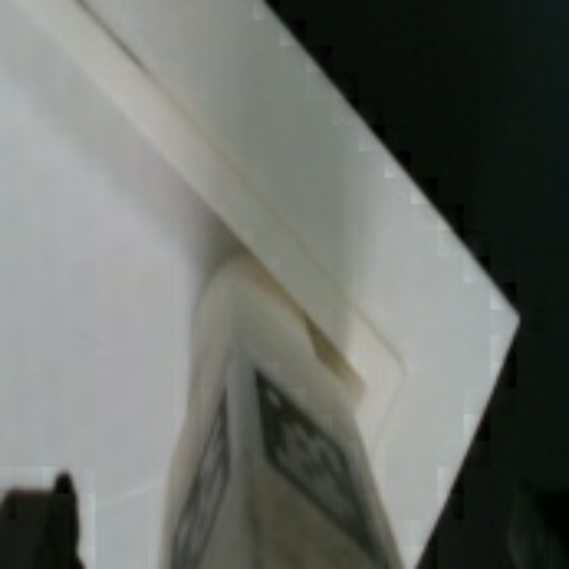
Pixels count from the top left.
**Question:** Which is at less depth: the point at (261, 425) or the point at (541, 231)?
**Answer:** the point at (261, 425)

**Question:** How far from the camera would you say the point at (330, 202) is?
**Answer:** 12 cm

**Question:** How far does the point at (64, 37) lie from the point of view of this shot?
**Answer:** 10 cm

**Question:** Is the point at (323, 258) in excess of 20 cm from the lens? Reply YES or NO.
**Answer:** NO

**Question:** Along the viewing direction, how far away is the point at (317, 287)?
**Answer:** 12 cm

